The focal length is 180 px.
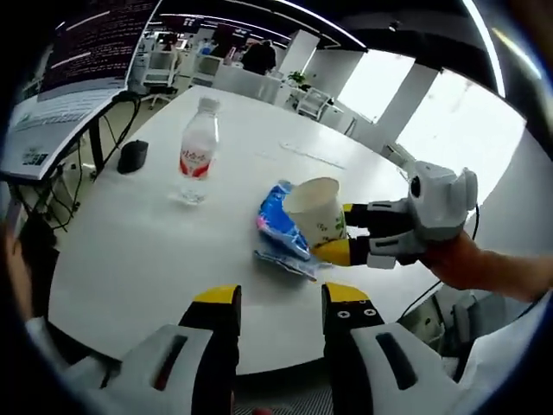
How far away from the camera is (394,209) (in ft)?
0.667

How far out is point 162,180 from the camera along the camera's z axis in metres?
0.282

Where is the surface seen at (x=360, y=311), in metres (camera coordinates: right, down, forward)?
(0.039, 0.052, 0.073)

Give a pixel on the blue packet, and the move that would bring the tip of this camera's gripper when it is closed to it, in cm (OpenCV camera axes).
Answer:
[281, 220], offset (0.1, -2.5, 18.4)

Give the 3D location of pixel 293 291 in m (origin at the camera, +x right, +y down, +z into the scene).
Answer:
(0.017, 0.127, 0.249)

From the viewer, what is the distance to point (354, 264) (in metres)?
0.180

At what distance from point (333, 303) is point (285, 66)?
636.0 centimetres

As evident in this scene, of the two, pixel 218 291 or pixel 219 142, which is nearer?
pixel 218 291

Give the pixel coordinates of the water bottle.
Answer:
(198, 156)

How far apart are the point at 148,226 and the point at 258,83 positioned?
112.5 centimetres

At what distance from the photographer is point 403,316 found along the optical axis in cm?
28.1

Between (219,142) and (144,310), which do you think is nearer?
(144,310)

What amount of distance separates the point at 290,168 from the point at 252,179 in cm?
14.9

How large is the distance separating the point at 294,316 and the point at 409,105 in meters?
3.501

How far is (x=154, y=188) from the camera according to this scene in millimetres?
262

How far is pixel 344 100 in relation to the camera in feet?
12.494

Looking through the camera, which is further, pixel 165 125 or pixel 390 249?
pixel 165 125

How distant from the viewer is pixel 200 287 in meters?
0.199

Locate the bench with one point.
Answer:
(130, 259)

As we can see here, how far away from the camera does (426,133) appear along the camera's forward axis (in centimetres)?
200.6
